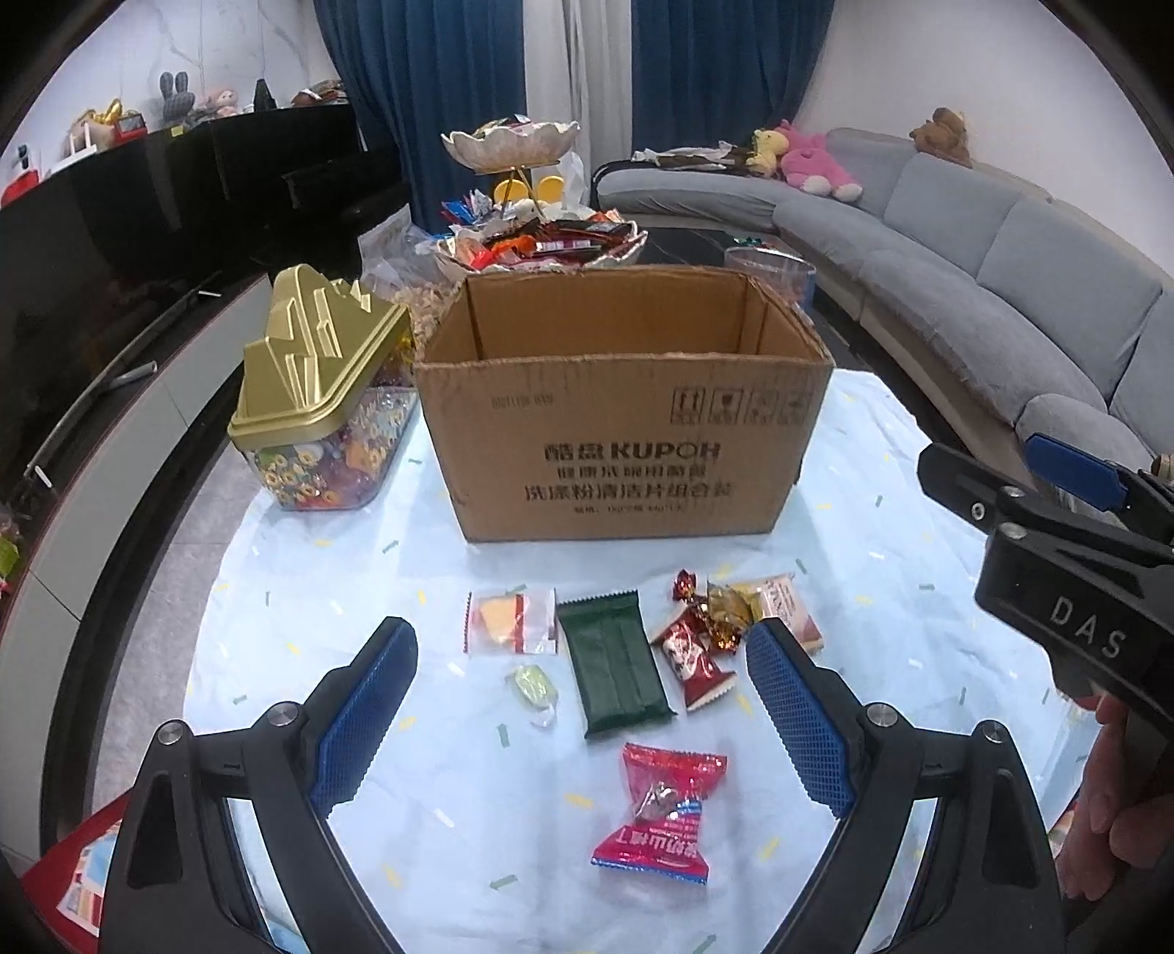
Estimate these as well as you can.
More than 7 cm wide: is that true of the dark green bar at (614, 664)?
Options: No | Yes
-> No
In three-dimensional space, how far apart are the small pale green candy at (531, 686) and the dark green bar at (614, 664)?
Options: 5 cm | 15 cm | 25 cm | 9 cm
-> 5 cm
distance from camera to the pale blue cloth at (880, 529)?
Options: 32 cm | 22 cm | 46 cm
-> 32 cm
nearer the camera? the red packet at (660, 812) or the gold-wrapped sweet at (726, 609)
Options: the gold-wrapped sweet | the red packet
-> the red packet
